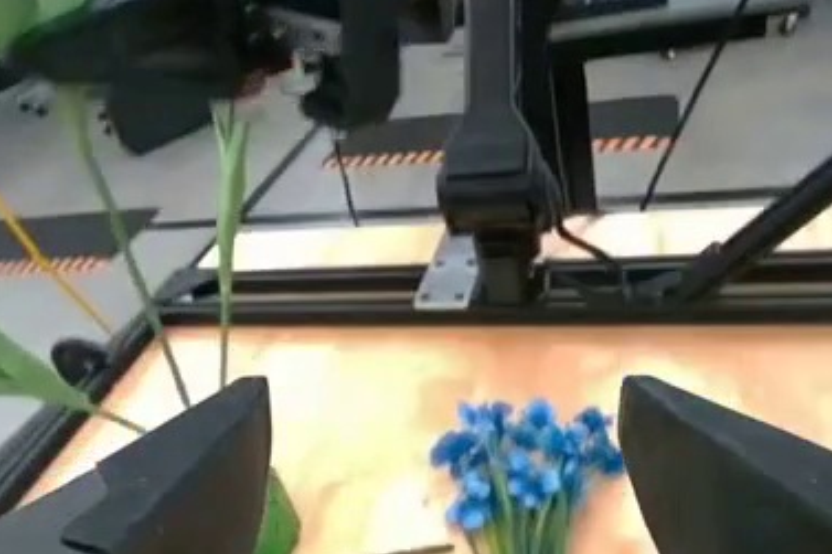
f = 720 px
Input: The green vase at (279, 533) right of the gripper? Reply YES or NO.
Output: NO
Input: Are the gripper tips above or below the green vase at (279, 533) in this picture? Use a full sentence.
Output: In the picture, the gripper tips are above the green vase at (279, 533).
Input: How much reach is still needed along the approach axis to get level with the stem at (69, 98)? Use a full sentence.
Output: The approach depth from the fingertips to the stem at (69, 98) is about 16.9 centimetres.
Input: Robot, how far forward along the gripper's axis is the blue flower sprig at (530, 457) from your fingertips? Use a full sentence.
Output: Looking down the gripper's axis, the fingertips are behind the blue flower sprig at (530, 457) by 29.9 centimetres.
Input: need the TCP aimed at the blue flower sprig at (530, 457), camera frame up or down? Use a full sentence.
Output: To line up on the blue flower sprig at (530, 457), the camera view shows the gripper should go down.
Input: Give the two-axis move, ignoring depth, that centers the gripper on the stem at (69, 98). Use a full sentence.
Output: To aim the arm at the stem at (69, 98), jog it 12.3 centimetres to the left and 3.5 centimetres up.
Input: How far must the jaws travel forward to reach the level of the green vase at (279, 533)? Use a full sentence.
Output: The green vase at (279, 533) lies ahead of the gripper tips, along the gripper axis, by 28.6 centimetres.
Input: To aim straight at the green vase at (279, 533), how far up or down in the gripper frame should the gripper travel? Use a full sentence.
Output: The vertical component of the green vase at (279, 533)'s offset from the gripper axis, in the wrist image, is 24.7 centimetres down.
